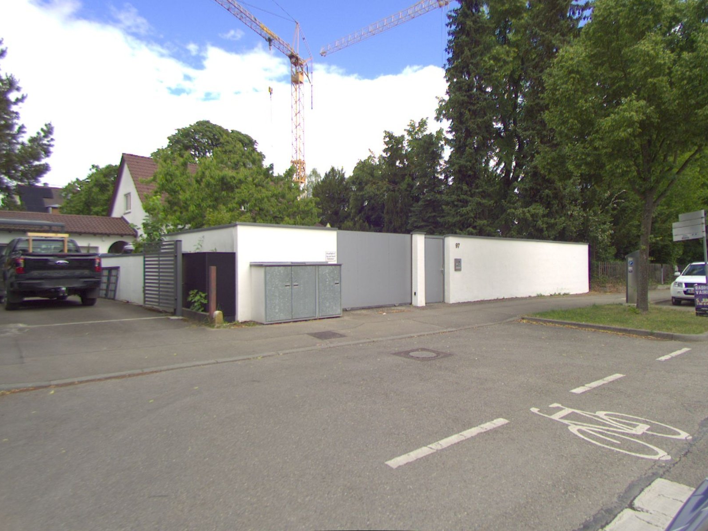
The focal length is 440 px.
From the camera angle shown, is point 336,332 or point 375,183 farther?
point 375,183

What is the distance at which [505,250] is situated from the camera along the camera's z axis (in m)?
16.4

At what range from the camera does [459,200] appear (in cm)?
2146

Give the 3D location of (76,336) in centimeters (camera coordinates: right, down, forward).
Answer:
(-471, 115, 764)

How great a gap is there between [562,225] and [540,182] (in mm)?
2137

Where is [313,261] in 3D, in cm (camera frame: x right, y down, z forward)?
(-100, -9, 1109)

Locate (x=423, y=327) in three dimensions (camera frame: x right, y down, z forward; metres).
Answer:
(1.55, 1.33, 9.72)

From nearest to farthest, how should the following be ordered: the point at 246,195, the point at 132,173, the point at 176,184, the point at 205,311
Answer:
the point at 205,311, the point at 176,184, the point at 246,195, the point at 132,173

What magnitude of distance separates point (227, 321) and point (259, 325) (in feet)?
3.48

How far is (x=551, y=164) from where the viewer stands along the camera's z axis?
12.7 metres

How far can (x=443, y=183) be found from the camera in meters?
26.6

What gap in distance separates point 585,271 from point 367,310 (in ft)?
44.9

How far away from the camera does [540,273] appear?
59.1ft

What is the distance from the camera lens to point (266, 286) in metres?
9.58

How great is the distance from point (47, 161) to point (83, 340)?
391cm

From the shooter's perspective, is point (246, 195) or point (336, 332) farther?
point (246, 195)

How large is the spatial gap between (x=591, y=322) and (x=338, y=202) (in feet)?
93.3

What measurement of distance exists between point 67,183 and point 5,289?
2865 cm

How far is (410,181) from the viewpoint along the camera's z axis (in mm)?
30168

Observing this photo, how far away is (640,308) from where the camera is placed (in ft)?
38.9

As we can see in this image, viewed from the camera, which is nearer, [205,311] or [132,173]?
[205,311]

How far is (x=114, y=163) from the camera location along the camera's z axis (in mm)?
34654

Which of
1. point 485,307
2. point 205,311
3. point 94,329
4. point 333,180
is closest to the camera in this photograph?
point 94,329
